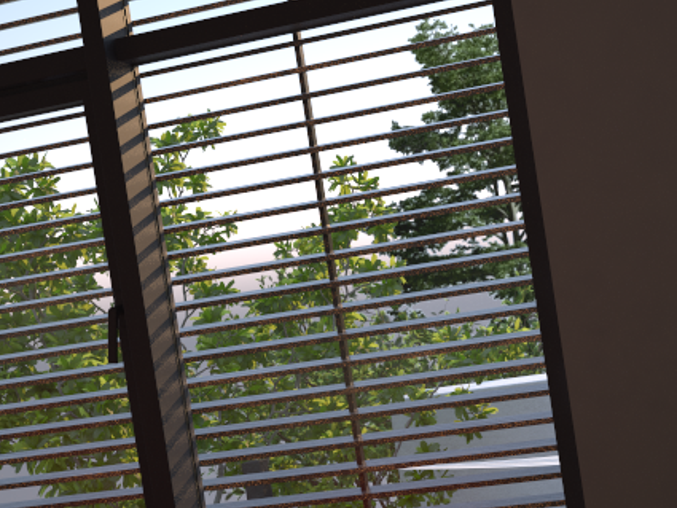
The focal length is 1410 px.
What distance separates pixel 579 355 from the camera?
10.7 ft

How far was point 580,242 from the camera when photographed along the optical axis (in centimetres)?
325

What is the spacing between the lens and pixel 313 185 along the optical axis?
3698 millimetres

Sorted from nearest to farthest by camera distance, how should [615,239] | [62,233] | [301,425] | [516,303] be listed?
[615,239] < [516,303] < [301,425] < [62,233]

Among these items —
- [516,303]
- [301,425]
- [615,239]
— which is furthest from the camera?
[301,425]

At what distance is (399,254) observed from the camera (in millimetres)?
3610

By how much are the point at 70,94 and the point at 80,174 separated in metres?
0.21

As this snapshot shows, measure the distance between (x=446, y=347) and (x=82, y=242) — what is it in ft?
3.53

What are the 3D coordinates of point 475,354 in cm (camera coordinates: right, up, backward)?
(34, -25, -354)

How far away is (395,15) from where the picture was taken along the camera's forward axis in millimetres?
3609

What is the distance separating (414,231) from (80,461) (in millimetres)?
1161

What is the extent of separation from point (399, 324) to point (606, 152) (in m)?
0.73

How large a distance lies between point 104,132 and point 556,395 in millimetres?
1373

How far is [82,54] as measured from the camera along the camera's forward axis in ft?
12.7

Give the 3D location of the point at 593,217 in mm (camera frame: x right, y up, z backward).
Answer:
(591, 86, -3243)

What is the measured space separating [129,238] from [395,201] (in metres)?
0.71

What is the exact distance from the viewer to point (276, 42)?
373cm

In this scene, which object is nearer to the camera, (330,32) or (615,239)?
(615,239)

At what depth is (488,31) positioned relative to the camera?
3.52 metres

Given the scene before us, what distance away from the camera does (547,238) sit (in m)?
3.28

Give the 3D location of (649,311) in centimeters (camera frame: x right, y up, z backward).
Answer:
(71, -13, -319)

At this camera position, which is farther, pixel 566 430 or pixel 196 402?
pixel 196 402

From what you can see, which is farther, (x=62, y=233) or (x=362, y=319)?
(x=62, y=233)
